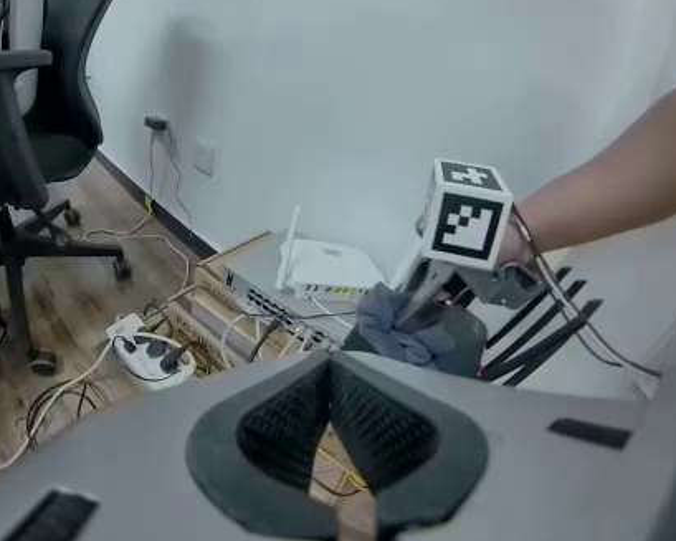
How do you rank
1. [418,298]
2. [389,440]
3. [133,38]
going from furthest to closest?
[133,38] → [418,298] → [389,440]

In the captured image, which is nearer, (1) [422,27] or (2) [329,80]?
(1) [422,27]

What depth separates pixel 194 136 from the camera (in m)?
0.65

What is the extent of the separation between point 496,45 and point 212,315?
28.83 inches

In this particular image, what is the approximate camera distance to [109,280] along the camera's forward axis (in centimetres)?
66.1

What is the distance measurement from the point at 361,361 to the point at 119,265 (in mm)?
921

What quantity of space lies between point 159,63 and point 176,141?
31.5 centimetres

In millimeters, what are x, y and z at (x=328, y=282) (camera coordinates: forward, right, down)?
(394, -15, 19)

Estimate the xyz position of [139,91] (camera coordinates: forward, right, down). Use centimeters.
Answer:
(67.5, -81.2, -69.1)

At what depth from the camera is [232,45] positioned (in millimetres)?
466

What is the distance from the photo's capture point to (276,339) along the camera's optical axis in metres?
0.40

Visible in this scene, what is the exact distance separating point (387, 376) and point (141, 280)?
0.93 meters

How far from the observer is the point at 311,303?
1.298ft

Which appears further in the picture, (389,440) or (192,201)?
(192,201)

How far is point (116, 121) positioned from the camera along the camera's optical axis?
822 millimetres

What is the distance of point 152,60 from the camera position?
0.58m

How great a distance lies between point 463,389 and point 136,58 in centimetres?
134.2

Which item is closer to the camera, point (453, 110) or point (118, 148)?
point (453, 110)

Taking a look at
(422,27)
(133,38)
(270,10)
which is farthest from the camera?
(133,38)

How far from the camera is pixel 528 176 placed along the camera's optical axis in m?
0.39

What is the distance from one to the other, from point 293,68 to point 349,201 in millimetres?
342

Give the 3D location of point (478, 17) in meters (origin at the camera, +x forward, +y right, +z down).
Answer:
(0.276, 0.266, -0.442)

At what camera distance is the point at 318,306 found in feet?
1.29
